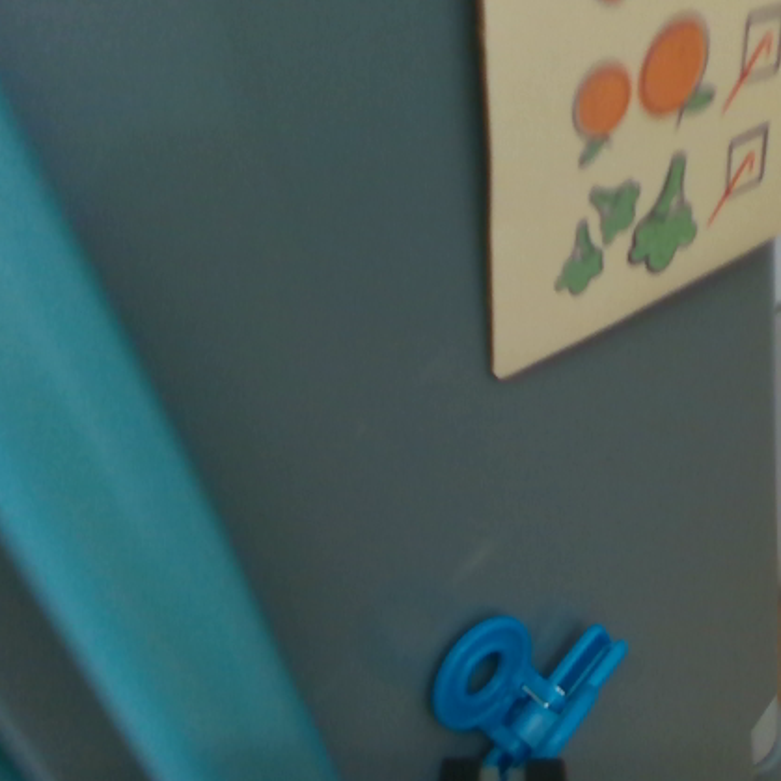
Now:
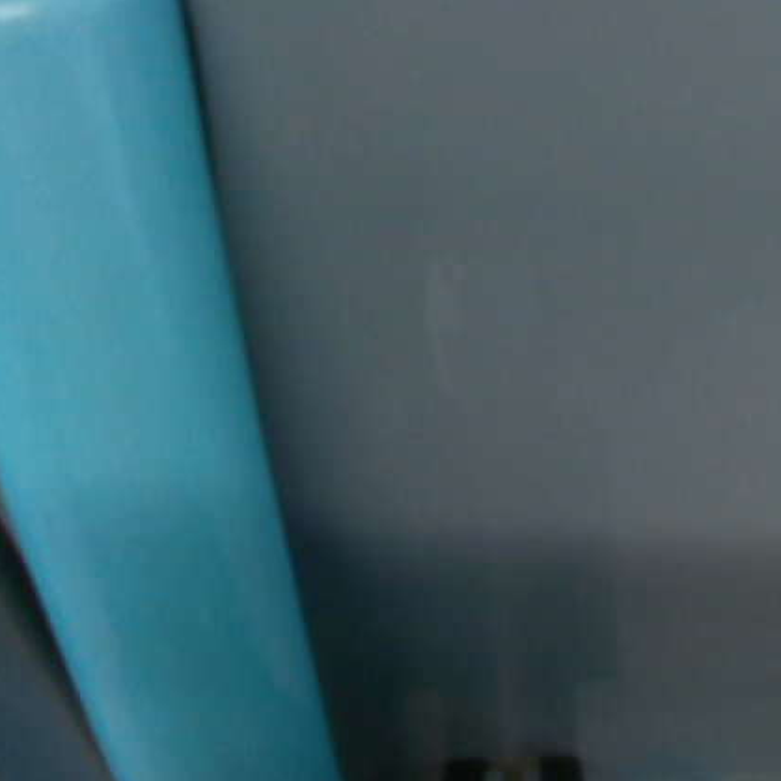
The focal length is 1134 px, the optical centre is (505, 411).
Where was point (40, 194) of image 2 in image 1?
out of view
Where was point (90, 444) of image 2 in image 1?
out of view
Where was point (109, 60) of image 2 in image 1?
out of view
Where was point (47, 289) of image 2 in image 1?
out of view
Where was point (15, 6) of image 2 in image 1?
out of view
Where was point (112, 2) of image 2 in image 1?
out of view
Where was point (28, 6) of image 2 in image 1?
out of view
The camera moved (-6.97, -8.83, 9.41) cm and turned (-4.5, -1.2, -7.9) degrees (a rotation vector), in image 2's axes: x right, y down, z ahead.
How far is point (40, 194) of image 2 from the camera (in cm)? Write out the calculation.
In image 1: out of view, so can't triangulate
Depth by eye ~ 9.0 cm
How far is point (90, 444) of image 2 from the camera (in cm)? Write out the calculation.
In image 1: out of view, so can't triangulate
Depth by eye ~ 10.0 cm
